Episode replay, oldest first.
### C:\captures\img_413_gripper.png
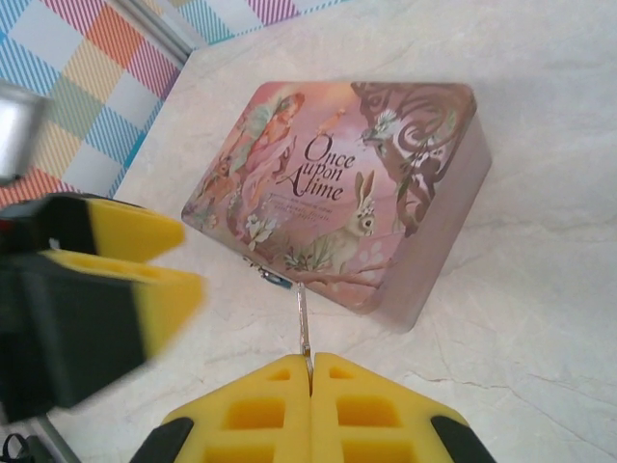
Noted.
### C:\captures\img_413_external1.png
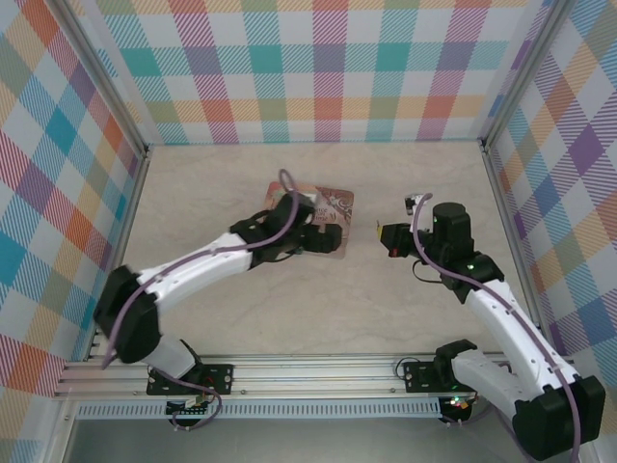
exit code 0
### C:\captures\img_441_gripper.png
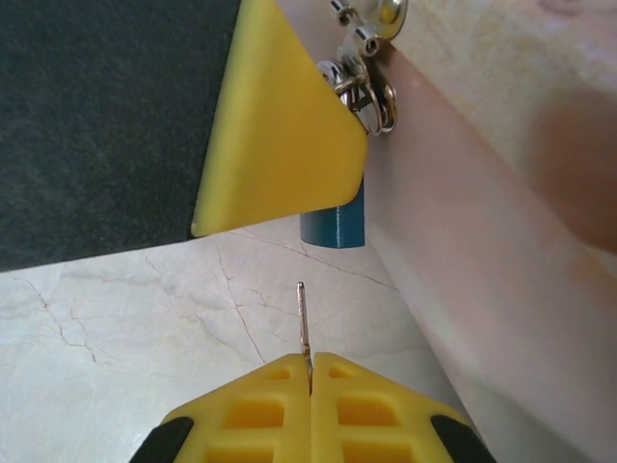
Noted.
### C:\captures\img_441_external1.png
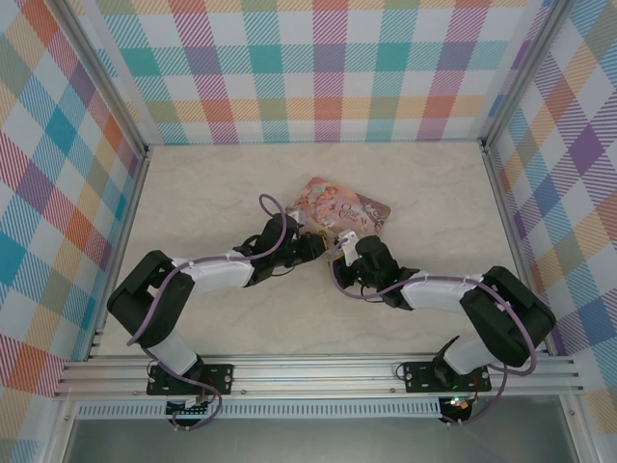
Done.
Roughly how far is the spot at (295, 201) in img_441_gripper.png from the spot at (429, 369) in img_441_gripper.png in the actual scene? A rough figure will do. 106 millimetres
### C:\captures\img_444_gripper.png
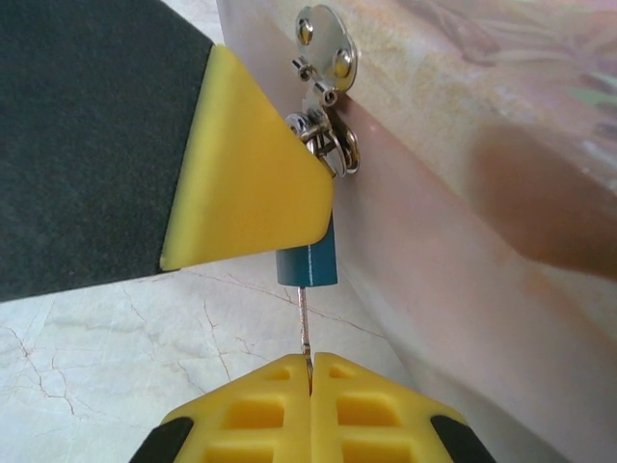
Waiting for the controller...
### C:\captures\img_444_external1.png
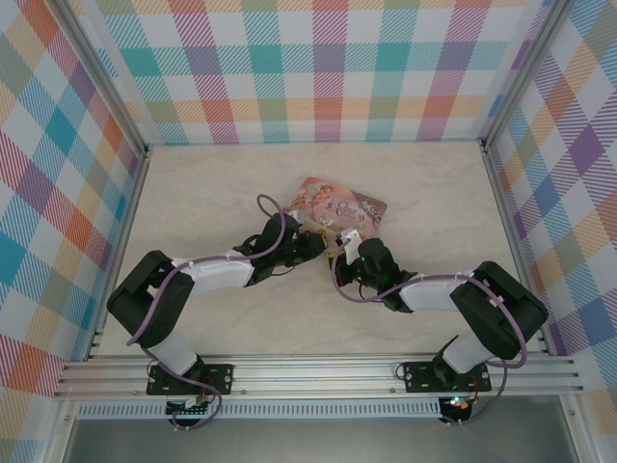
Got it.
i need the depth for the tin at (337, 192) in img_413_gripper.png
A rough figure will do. 289 millimetres
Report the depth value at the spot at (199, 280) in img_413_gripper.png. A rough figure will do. 172 millimetres
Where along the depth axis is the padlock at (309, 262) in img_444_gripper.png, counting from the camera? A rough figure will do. 86 millimetres
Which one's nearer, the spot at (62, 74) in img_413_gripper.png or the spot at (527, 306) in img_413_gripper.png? The spot at (527, 306) in img_413_gripper.png
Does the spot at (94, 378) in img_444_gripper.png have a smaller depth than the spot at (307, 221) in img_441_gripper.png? No
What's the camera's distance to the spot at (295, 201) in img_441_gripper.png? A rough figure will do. 65 millimetres
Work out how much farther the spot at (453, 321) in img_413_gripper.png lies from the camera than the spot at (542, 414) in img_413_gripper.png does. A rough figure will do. 52 millimetres
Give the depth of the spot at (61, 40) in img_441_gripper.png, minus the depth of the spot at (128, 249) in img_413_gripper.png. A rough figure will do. -209 millimetres
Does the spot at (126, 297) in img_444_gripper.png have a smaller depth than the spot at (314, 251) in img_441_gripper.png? No
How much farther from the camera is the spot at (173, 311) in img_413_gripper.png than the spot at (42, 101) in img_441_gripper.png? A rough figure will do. 115 millimetres
